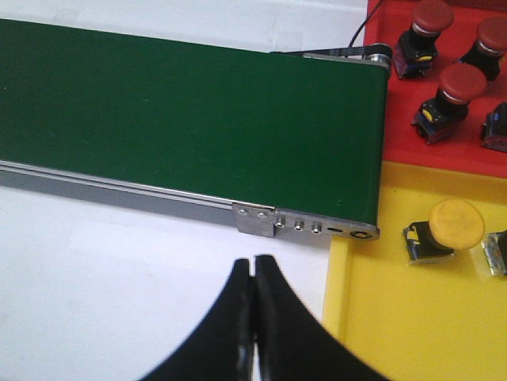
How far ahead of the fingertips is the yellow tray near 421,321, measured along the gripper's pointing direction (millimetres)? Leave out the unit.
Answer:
168
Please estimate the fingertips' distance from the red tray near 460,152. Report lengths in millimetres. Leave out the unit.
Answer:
342
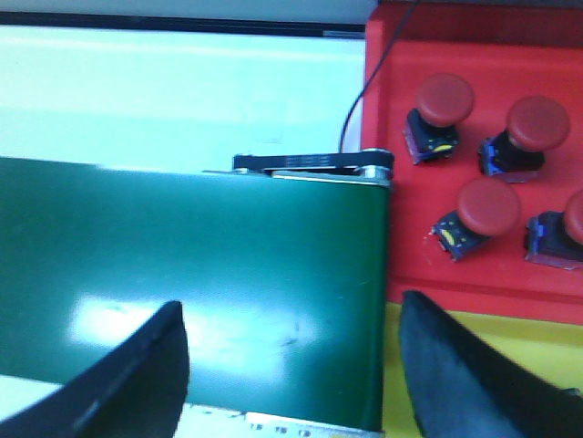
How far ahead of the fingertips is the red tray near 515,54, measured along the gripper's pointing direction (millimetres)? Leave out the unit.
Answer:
317
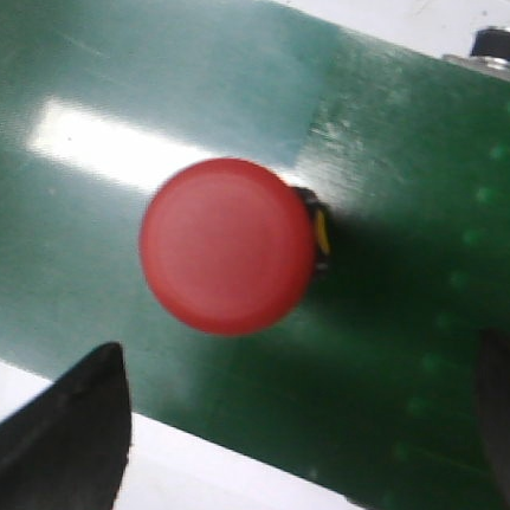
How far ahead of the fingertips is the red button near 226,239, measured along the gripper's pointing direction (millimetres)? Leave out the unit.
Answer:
5
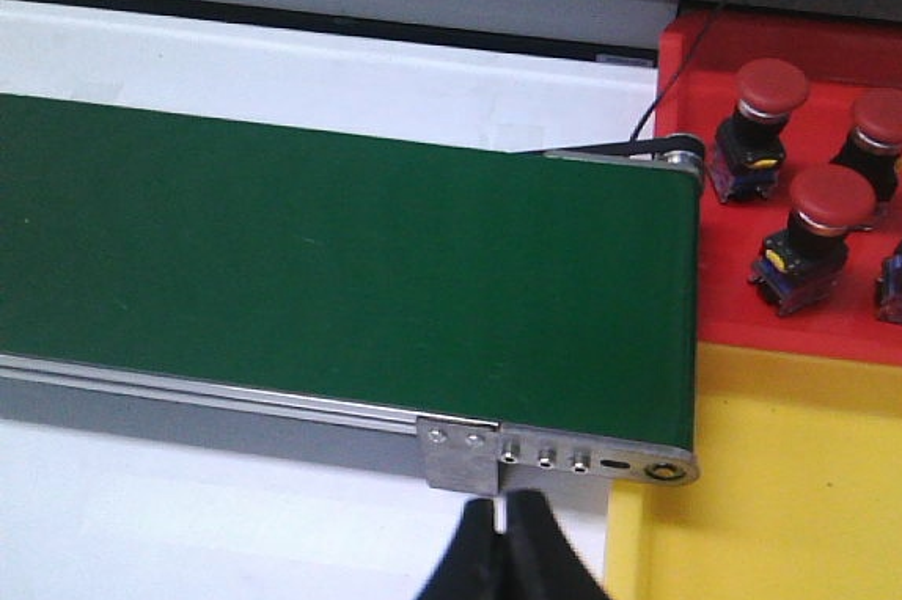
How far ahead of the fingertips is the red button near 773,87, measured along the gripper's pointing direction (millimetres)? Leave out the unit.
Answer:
322
